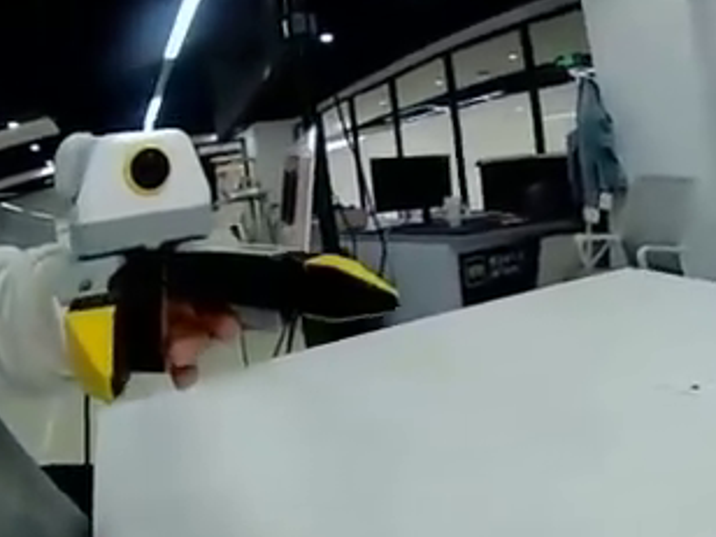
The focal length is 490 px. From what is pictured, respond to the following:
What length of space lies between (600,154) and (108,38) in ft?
11.78

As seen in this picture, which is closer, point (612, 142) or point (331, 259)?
point (331, 259)

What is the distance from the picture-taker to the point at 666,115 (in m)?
2.07

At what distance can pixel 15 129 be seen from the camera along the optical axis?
394.3 centimetres

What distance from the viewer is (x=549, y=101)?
3490 mm

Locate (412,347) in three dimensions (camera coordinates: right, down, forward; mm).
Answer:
(77, 111, 685)

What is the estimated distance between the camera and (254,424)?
0.49 meters

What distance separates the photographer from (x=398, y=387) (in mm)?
549

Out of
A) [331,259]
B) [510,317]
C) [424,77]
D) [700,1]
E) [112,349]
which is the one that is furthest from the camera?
[424,77]

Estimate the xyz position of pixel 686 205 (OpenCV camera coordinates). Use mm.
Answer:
(1555, -370, 1969)

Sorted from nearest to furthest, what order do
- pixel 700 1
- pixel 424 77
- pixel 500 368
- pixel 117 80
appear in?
1. pixel 500 368
2. pixel 700 1
3. pixel 117 80
4. pixel 424 77

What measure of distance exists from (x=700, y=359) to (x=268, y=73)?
690 millimetres

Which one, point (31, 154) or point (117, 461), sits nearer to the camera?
point (117, 461)

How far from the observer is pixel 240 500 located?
35.2 cm

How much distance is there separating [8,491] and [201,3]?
3.21m

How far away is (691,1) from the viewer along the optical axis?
180.0 centimetres

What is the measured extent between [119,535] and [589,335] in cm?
62.2

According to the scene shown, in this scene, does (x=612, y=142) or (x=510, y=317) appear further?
(x=612, y=142)

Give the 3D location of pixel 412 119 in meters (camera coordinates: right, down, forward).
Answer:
(0.551, -1.555, 4.919)

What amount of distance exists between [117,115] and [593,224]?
4.85 metres

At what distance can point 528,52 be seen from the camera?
137.53 inches

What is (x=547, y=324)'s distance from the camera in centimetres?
71.8

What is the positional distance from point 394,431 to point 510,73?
155.57 inches
